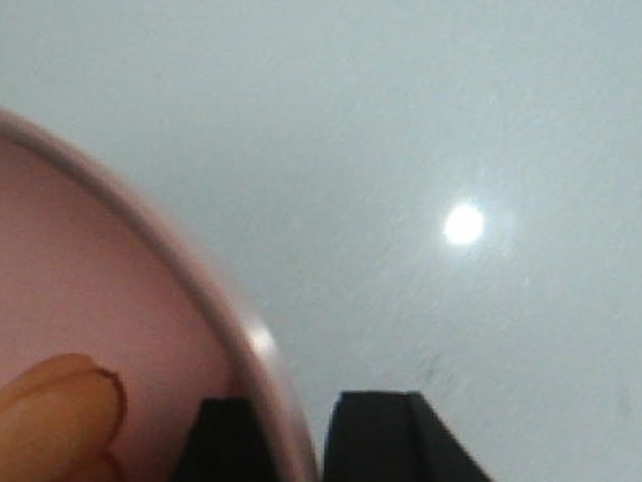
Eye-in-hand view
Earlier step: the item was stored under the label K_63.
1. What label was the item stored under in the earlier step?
K_63
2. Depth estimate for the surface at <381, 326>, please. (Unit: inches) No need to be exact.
around 13 inches
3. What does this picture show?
A close-up shows part of a pink round-rimmed dish with something orange inside it, on a pale shiny surface, with dark gripper fingers at the bottom edge.
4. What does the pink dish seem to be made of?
It looks like smooth, slightly shiny plastic, though it could be glazed ceramic.
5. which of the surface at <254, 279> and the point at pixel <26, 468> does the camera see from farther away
the surface at <254, 279>
